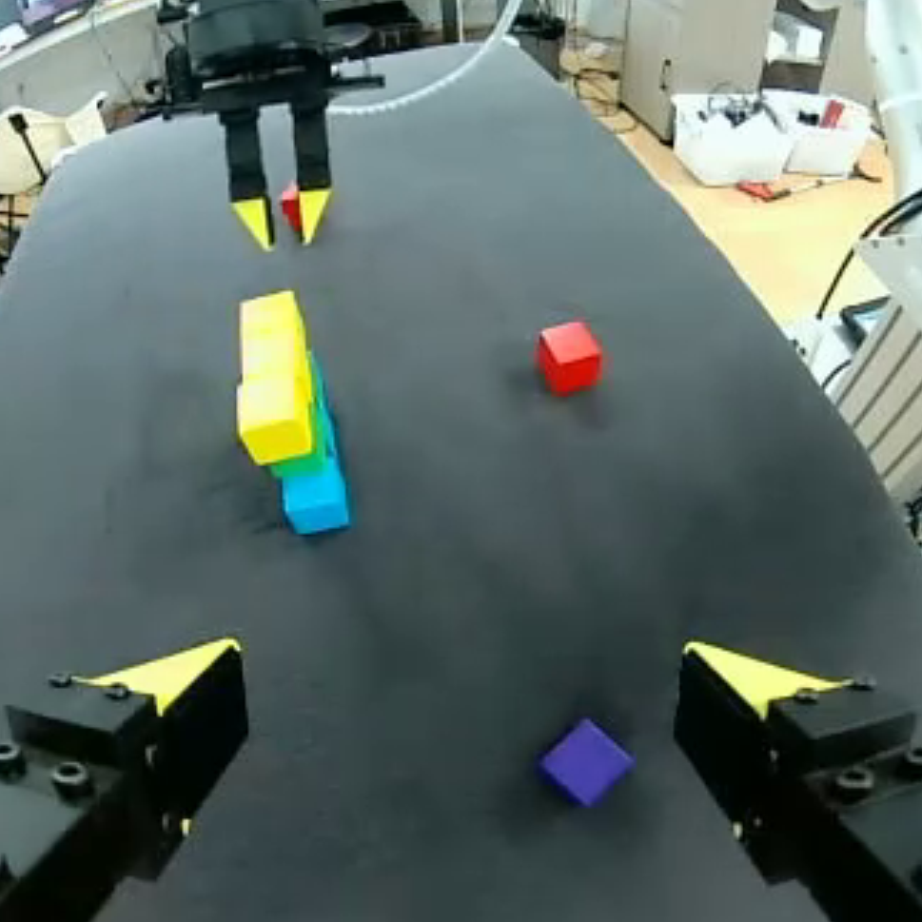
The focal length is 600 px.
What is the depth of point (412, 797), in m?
0.25
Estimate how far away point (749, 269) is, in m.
1.59
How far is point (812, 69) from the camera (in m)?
1.79
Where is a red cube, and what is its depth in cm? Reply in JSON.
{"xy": [566, 346], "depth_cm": 36.8}
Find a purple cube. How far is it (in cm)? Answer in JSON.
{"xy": [586, 763], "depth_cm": 23.4}
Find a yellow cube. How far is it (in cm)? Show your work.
Location: (269, 403)
Edge pixels: (270, 375), (278, 460)
Size in pixels = √((278 - 270)² + (460 - 375)²) = 85 px
Physical size ≈ 4.2 cm
Depth = focal length × physical size / size in pixels = 600 × 4.2 / 85 = 29.6 cm
